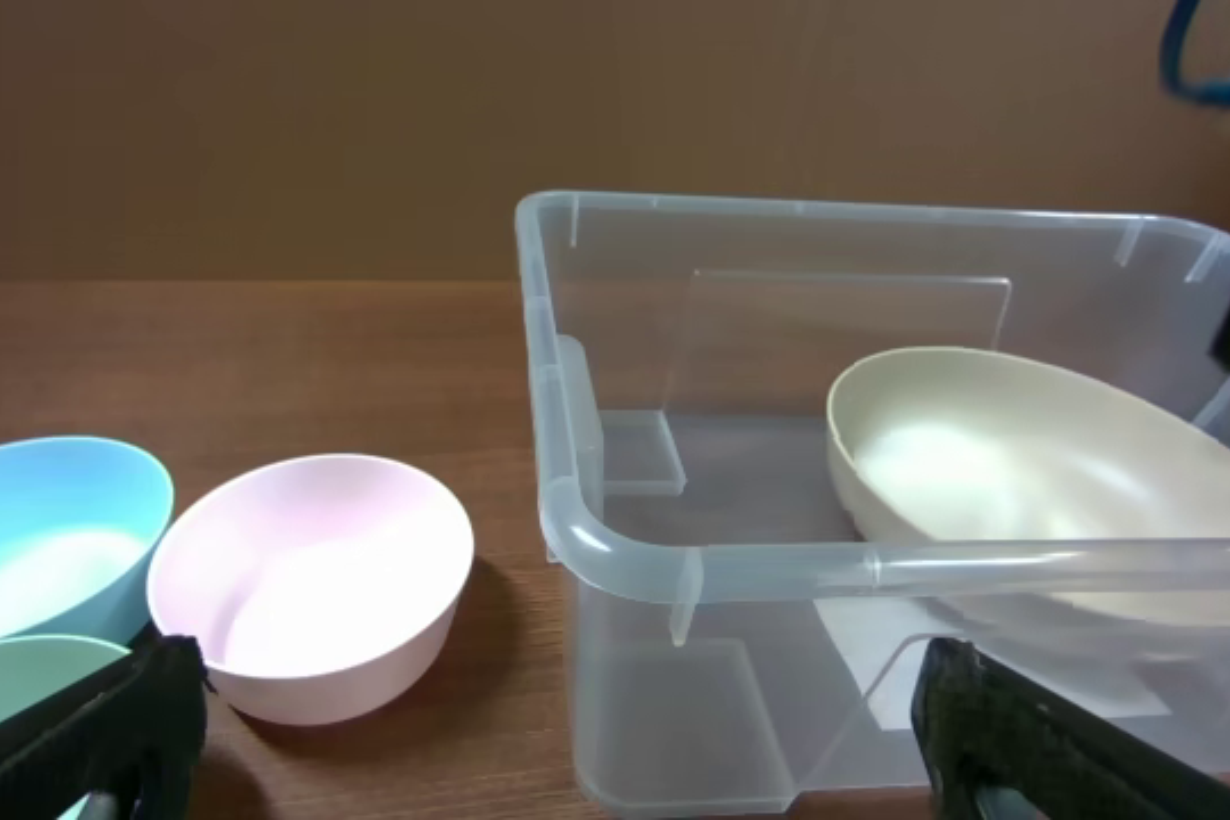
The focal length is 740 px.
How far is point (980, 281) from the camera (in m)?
0.42
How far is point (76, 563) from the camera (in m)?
0.33
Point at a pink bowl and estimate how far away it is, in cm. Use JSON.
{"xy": [313, 561], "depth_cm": 33.0}
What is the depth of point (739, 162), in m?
0.59
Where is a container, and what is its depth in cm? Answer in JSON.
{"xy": [707, 304], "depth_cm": 41.0}
